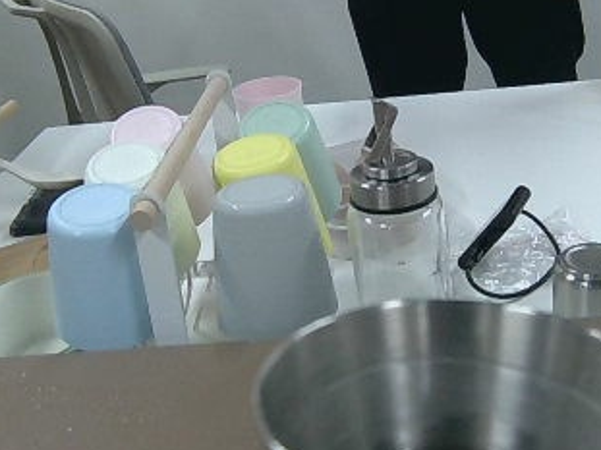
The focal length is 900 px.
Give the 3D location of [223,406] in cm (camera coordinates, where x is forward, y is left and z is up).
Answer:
(44.4, 3.7, -8.8)

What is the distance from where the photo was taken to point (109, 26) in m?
1.248

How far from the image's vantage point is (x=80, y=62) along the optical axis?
1381 millimetres

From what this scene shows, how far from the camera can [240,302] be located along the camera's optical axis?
0.527 m

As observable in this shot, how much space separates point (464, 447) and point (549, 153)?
0.722m

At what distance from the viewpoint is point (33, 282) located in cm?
68.4

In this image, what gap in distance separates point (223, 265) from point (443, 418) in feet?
0.986

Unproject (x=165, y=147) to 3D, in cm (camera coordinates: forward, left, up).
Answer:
(62.4, 9.2, 5.3)

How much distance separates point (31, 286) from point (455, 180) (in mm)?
416

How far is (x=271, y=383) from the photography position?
22.1cm

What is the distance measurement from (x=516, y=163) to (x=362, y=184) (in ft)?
1.427

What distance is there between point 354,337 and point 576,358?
0.059 meters

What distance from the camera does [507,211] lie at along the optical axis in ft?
2.279

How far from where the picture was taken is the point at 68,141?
1.133 metres

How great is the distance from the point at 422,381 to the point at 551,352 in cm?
3.5

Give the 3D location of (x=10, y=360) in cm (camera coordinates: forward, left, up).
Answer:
(50.7, 15.7, -7.3)

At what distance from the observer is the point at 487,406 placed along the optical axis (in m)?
0.239

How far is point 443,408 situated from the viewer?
24.0 centimetres

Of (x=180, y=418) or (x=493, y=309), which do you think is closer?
(x=493, y=309)
